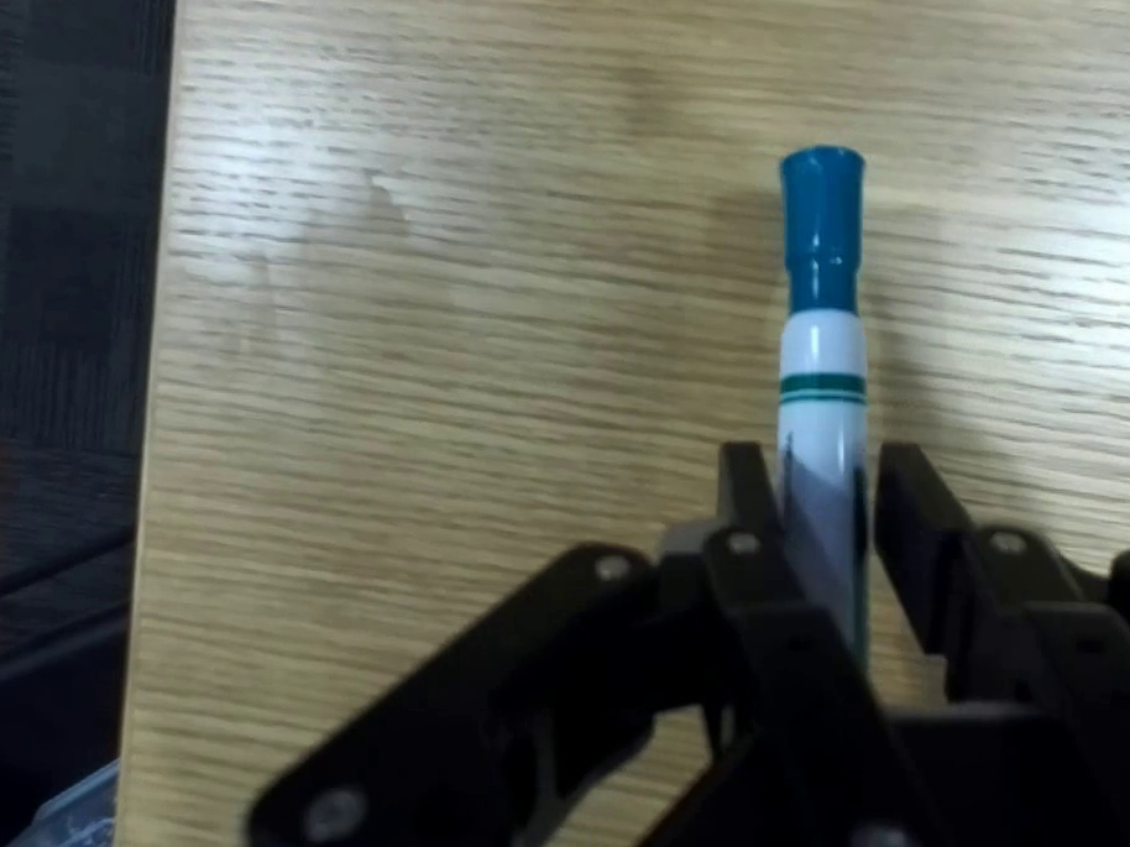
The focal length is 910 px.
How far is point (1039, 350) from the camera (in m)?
0.222
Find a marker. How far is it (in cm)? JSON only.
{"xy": [824, 171], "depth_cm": 18.2}
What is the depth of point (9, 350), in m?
1.179
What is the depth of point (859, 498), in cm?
17.0
